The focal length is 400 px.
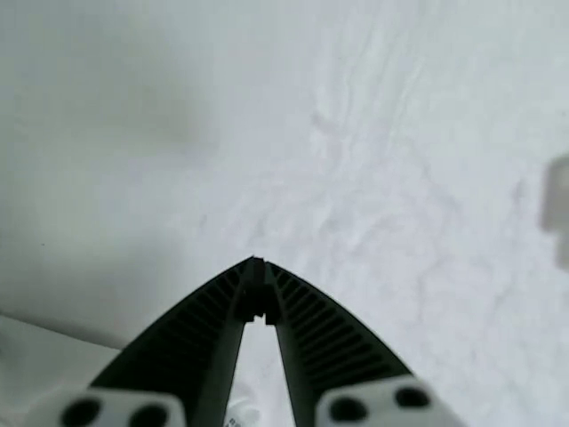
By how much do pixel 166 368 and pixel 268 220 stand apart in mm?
91

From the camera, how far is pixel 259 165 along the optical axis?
0.532 feet

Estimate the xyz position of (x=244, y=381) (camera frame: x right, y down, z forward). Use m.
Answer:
(-0.019, 0.079, 0.191)

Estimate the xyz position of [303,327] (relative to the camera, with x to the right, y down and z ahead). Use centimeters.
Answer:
(0.5, 2.8, 10.0)

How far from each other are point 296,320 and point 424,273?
3.57 inches

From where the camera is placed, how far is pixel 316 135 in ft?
0.52

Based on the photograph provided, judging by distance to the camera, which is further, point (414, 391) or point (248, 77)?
point (248, 77)

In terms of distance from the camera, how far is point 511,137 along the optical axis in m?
0.15

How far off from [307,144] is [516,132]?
8.0cm

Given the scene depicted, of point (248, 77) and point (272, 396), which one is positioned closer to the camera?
point (248, 77)

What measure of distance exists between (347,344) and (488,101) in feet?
0.37

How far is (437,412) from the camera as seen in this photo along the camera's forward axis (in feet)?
0.24

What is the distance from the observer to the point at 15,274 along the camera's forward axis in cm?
18.0

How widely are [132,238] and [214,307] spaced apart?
82 millimetres

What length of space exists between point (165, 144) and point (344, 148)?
7.1 centimetres

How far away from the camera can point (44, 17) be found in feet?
0.49

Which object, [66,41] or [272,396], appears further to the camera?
[272,396]

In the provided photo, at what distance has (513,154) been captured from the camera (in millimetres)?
157

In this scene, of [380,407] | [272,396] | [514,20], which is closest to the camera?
[380,407]

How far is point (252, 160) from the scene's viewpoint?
0.530 feet

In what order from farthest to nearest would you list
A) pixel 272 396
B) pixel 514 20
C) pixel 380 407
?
pixel 272 396 → pixel 514 20 → pixel 380 407

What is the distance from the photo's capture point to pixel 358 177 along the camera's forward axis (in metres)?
0.16

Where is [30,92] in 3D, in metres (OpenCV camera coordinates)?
(-0.099, -0.047, 0.157)
